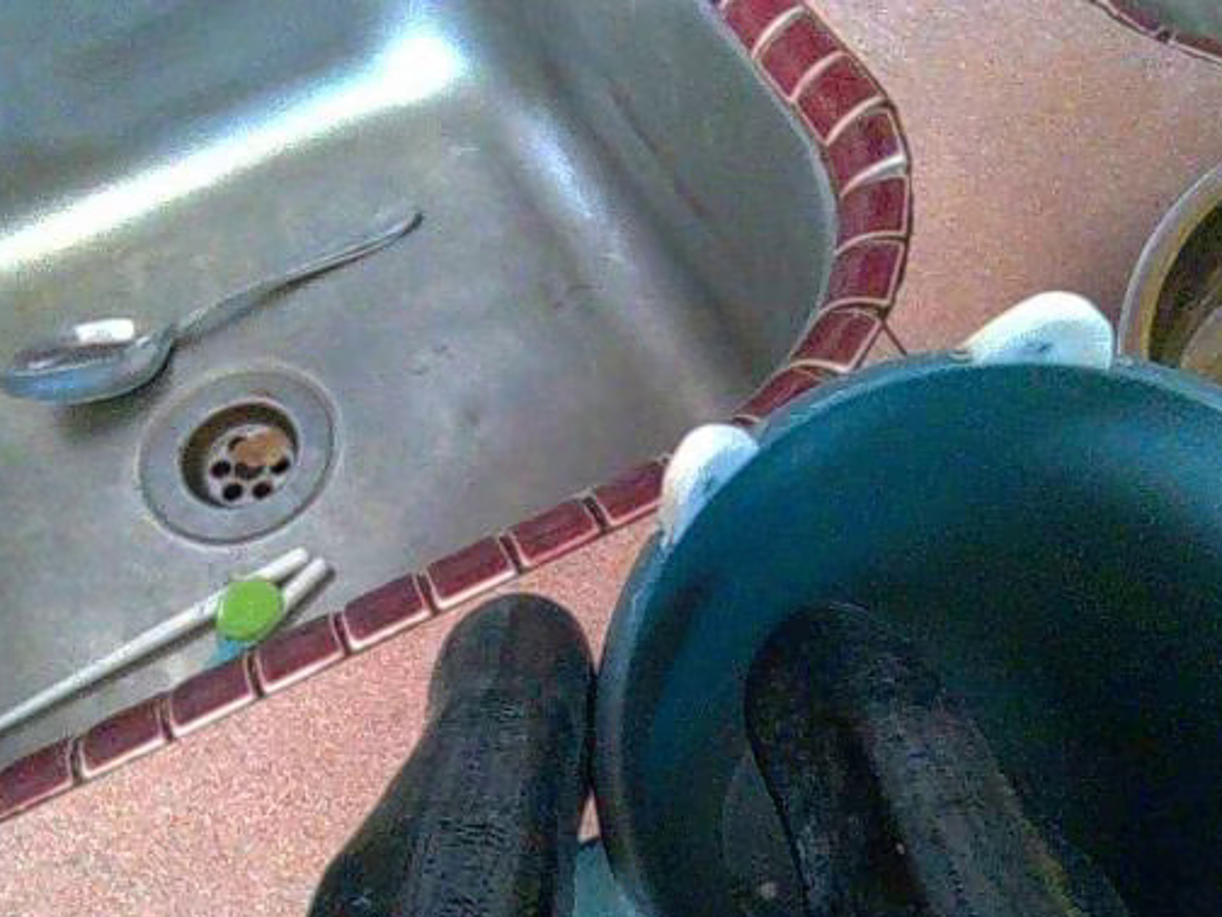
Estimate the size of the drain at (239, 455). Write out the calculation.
Physical size ≈ 8.4 cm
Opposite edges: (169, 526), (312, 384)
Apparent size = √((312 - 169)² + (526 - 384)²) = 202 px
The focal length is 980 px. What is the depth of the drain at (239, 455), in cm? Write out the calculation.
Distance = focal length × physical size / apparent size = 980 × 8.4 / 202 = 40.8 cm
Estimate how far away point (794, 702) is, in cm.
8.9
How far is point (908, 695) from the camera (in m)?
0.078
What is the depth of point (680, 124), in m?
0.321
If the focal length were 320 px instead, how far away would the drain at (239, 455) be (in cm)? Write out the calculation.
Distance = focal length × physical size / apparent size = 320 × 8.4 / 202 = 13.3 cm
